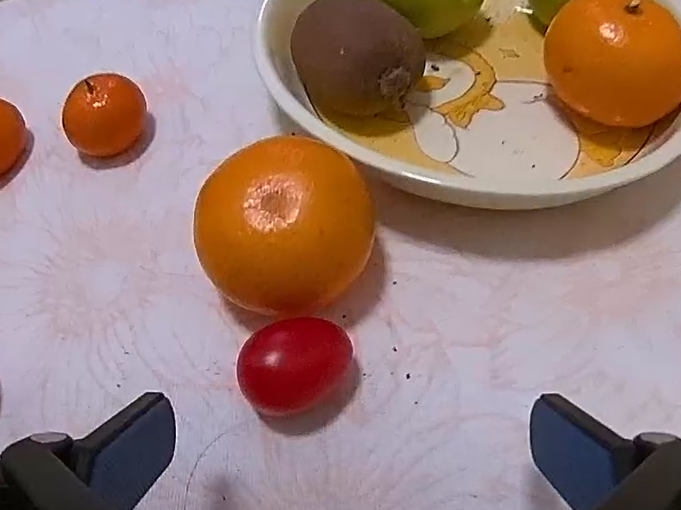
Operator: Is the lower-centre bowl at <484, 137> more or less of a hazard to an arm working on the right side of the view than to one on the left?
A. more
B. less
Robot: A
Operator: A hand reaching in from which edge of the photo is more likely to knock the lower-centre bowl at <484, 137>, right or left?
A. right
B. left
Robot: A
